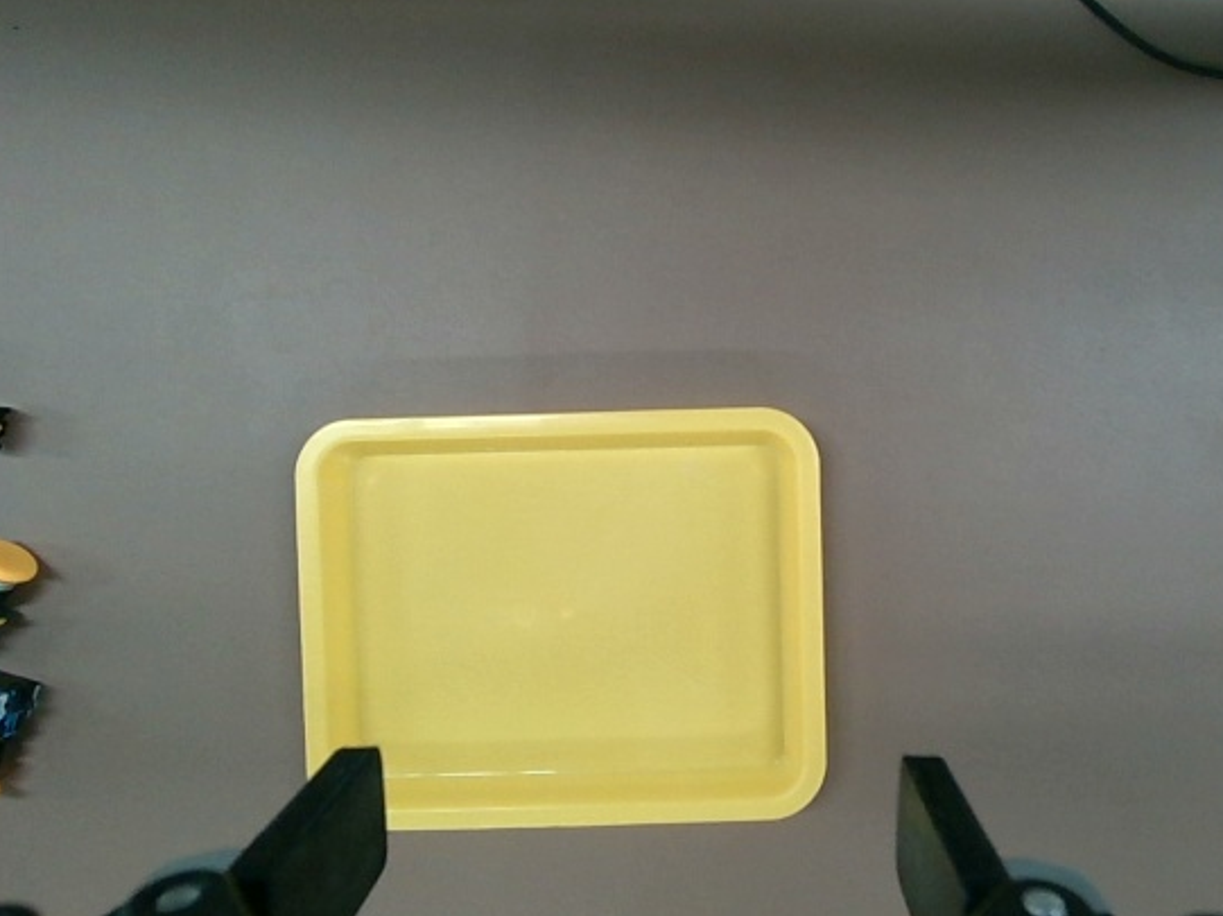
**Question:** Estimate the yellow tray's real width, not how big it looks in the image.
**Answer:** 331 mm

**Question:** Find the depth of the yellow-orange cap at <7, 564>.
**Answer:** 563 mm

